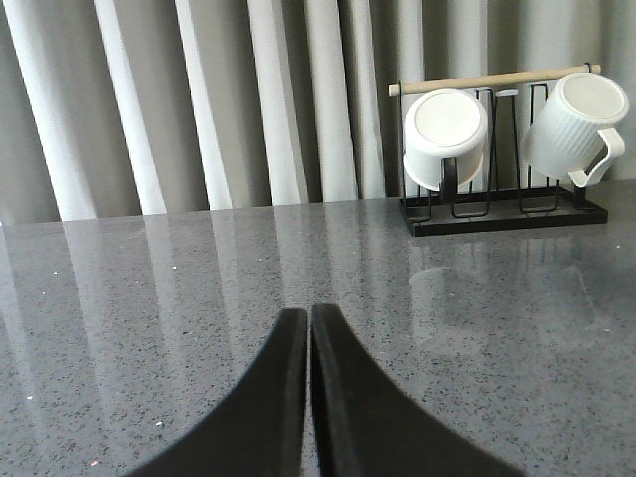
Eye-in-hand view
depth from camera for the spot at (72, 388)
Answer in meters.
I'd say 0.364 meters.

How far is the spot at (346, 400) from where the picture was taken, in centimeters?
7.4 centimeters.

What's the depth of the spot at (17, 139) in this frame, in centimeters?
That's 81.0 centimeters.

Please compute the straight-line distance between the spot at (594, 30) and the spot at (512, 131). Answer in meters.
Approximately 0.179 meters.

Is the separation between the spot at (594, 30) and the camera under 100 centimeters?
yes

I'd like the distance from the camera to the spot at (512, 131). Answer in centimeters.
It's roughly 66.5 centimeters from the lens.

